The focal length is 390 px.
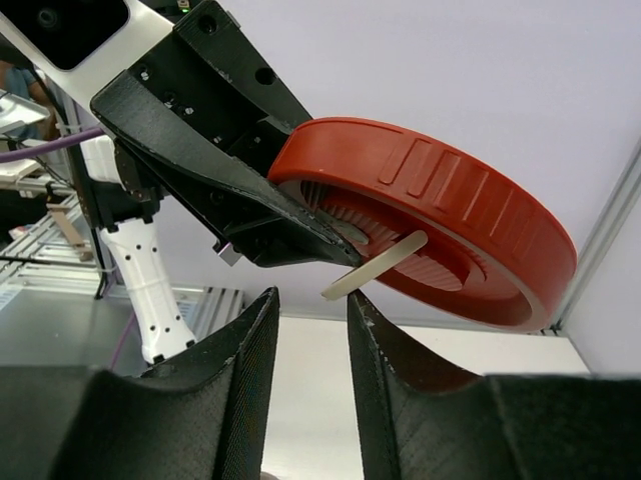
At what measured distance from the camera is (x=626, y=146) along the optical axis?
0.69 m

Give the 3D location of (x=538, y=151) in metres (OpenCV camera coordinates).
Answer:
(0.392, -0.165, 0.700)

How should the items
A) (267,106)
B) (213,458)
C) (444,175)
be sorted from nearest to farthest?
1. (213,458)
2. (444,175)
3. (267,106)

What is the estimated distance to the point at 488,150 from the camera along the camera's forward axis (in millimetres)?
703

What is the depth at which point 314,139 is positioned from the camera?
0.400 ft

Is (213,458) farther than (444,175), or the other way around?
(444,175)

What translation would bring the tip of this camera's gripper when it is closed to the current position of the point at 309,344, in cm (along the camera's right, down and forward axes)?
(-1.7, 18.1, 62.9)

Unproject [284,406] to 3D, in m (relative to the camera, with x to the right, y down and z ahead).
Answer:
(-0.060, 0.275, 0.658)

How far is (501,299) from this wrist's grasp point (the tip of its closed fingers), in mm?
80

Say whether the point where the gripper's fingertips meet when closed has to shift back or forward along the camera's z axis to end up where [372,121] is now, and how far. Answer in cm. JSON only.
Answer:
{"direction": "back", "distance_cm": 3.9}

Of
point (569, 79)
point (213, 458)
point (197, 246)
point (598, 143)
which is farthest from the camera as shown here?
point (197, 246)

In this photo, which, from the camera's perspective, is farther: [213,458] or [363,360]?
[363,360]

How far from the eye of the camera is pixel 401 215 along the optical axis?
0.13 meters

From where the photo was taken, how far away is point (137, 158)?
17.8cm

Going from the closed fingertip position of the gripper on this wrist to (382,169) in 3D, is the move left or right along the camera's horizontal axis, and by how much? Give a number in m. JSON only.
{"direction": "right", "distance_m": 0.020}

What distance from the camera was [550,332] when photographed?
2.913 feet

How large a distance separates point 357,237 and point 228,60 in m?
0.09

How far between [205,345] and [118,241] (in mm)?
475

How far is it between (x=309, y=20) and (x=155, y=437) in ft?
2.20

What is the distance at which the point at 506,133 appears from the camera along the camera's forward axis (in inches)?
26.99

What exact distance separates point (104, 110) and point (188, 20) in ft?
0.17

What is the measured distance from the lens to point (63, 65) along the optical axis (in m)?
0.16

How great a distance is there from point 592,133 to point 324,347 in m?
0.62

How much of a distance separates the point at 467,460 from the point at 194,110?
0.17 meters

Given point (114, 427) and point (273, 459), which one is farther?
point (273, 459)

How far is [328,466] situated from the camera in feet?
1.90

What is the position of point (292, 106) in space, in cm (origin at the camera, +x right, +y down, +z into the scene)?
(-1.1, -5.6, 16.0)
